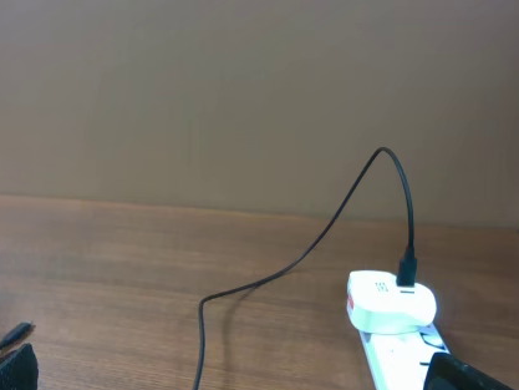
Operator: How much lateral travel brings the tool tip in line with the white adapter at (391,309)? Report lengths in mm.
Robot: right by 130 mm
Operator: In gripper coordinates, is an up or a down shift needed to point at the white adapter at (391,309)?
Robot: down
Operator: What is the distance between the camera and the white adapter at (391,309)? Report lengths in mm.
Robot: 330 mm
